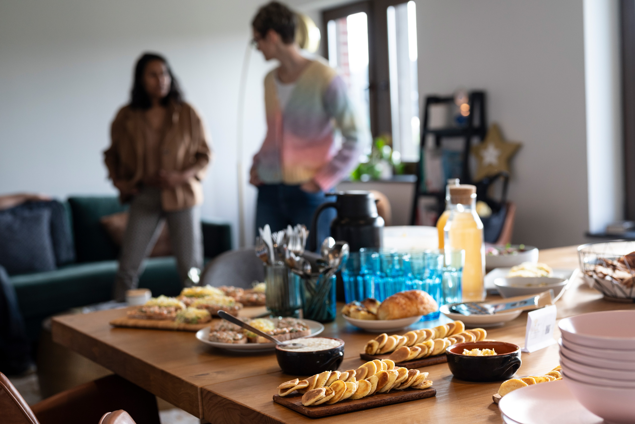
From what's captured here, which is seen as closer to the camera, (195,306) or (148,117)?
(195,306)

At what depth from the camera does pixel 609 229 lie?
3.65 m

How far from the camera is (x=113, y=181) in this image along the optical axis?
3.30 metres

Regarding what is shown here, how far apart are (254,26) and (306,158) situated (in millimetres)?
548

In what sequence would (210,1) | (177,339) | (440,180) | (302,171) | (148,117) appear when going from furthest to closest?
(210,1) → (440,180) → (148,117) → (302,171) → (177,339)

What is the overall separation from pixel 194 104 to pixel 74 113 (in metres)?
0.99

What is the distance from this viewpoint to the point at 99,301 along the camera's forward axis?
3.83 m

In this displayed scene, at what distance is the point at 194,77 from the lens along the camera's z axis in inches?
209

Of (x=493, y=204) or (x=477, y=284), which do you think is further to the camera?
(x=493, y=204)

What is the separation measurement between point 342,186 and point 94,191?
203 cm

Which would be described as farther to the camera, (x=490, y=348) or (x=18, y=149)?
(x=18, y=149)

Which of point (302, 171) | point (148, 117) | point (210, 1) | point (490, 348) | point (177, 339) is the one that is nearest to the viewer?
point (490, 348)

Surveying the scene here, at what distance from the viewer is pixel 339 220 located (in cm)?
148

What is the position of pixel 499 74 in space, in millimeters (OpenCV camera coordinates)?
(1161, -874, 4078)

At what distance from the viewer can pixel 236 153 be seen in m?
5.57

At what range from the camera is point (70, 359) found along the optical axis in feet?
7.54

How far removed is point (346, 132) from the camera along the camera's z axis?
8.14ft

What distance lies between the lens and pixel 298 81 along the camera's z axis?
2.48 m

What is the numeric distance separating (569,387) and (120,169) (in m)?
3.06

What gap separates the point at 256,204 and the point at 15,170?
2555mm

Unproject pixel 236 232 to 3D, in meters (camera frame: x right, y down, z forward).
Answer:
(-0.71, 0.18, 5.64)

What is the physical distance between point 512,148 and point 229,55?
2.66 metres

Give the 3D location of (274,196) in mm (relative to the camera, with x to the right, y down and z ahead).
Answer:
(-173, -64, 2576)
